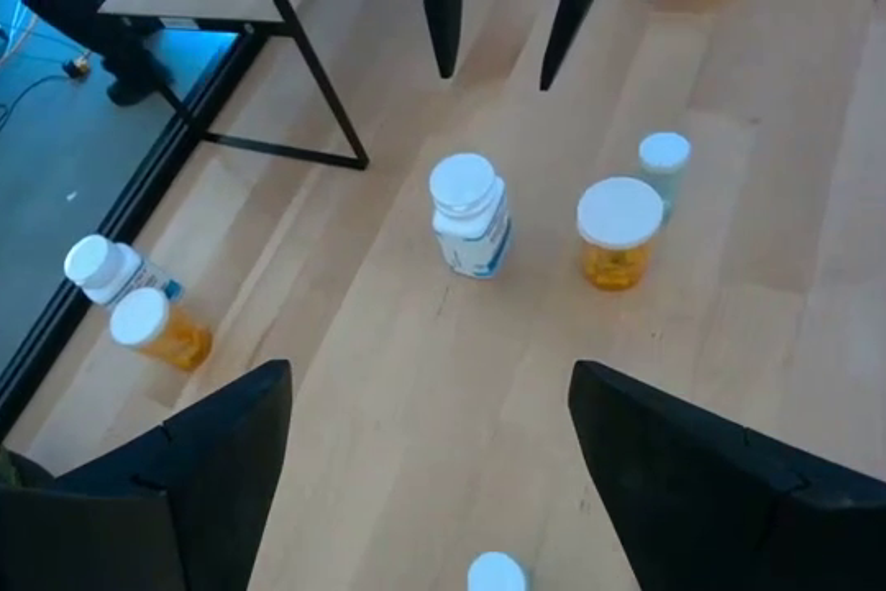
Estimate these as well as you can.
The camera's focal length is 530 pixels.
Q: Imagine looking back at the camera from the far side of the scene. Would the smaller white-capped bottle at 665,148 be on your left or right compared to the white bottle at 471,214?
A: left
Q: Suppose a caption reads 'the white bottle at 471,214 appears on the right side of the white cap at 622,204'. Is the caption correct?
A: no
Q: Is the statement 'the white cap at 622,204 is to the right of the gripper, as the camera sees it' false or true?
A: true
